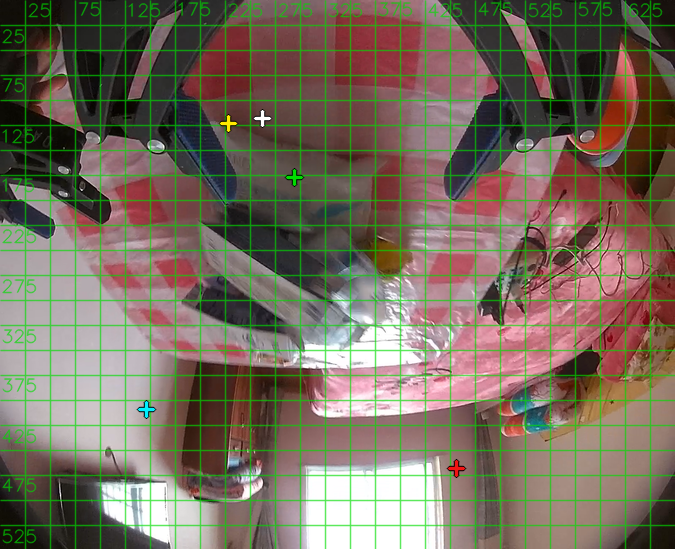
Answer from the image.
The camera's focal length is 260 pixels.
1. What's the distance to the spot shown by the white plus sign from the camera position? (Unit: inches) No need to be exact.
6
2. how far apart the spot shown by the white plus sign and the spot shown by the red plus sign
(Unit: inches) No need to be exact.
126
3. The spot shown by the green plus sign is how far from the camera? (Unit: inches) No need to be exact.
6
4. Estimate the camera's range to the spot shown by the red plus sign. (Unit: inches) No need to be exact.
79
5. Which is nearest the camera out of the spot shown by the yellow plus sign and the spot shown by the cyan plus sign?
spot shown by the yellow plus sign
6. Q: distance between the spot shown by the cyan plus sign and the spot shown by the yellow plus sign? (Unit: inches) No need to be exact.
52
